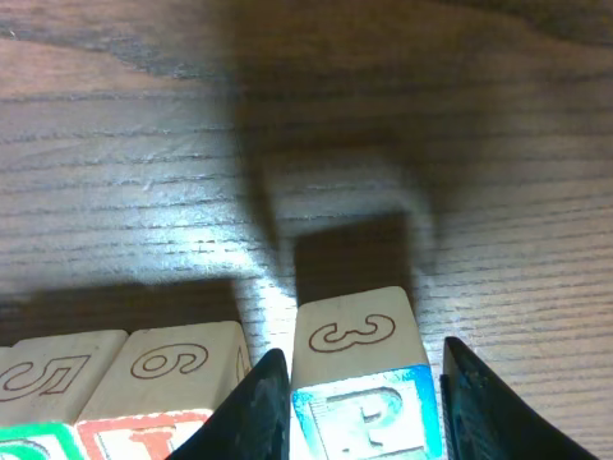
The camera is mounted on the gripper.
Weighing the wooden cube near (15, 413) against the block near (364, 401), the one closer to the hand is the block.
